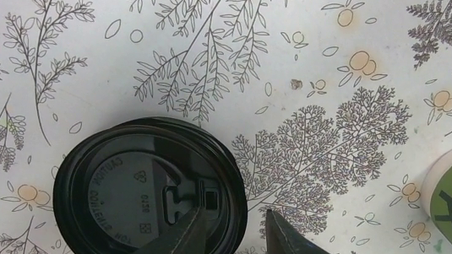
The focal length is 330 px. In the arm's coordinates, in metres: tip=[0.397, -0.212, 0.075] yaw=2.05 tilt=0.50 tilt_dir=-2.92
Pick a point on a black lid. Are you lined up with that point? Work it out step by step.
Black lid: pixel (127, 182)
Going straight down, the gripper lands at: (229, 195)
Error right in the picture ~ -0.051 m
Error up in the picture ~ 0.005 m
Picture right, in the arm's axes = (cos(yaw), sin(yaw)) = (cos(2.05), sin(2.05)) = (-0.461, 0.887)
Picture up, in the arm's axes = (-sin(yaw), cos(yaw)) = (-0.887, -0.461)
Move = error right * picture right + error up * picture up = -0.051 * (-0.461, 0.887) + 0.005 * (-0.887, -0.461) = (0.019, -0.048) m
New position = tip + move = (0.397, -0.212) + (0.019, -0.048) = (0.416, -0.260) m
Length of the move = sqrt(0.019**2 + (-0.048)**2) = 0.052 m
Lined up (within 0.02 m)? 0.052 >= 0.02, so no
